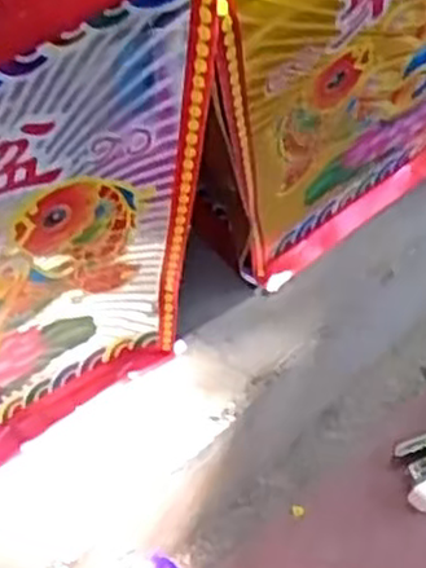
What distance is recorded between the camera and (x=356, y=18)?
0.40 meters

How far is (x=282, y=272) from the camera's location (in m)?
0.54

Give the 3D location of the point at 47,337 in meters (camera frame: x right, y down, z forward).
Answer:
(-0.082, 0.028, 0.462)

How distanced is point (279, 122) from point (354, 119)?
0.222ft

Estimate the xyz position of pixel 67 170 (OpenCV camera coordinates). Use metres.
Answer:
(-0.056, -0.043, 0.373)

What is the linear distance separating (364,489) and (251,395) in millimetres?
129

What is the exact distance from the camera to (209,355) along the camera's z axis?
52.6 centimetres

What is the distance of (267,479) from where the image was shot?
587 mm

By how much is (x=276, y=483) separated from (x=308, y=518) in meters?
0.03

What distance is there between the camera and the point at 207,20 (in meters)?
0.34

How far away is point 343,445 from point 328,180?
0.602 ft

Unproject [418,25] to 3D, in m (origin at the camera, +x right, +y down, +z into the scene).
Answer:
(0.099, -0.121, 0.447)

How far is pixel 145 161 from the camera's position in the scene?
0.39 metres

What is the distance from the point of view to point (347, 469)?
0.59 meters

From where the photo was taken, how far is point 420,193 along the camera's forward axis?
1.921ft

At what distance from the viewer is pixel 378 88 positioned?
1.556 feet
